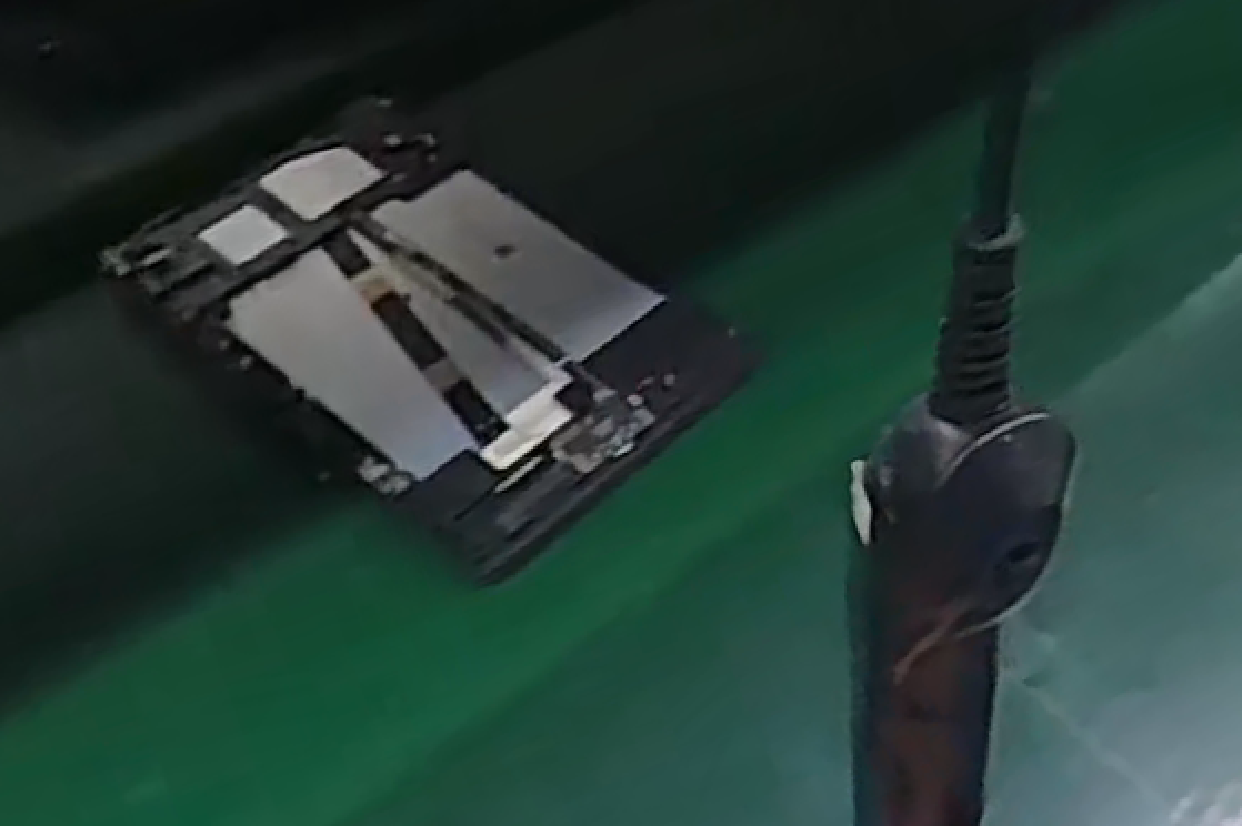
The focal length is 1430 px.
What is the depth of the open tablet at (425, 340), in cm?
58.0
